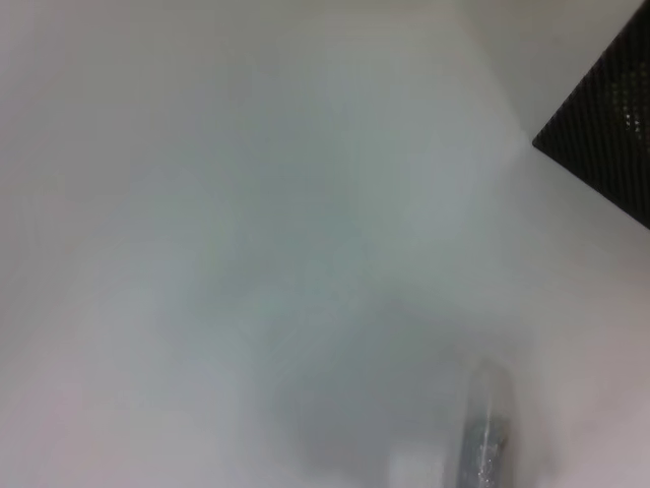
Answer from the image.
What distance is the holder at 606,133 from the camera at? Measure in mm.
It's about 179 mm away.
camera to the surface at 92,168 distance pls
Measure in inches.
Estimated at 9.0 in.
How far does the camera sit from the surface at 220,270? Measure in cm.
Maybe 21.9 cm.
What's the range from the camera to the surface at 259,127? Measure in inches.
Looks like 8.9 in.
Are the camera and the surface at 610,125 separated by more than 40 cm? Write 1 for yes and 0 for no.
0
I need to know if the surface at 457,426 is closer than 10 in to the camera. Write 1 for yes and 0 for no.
1
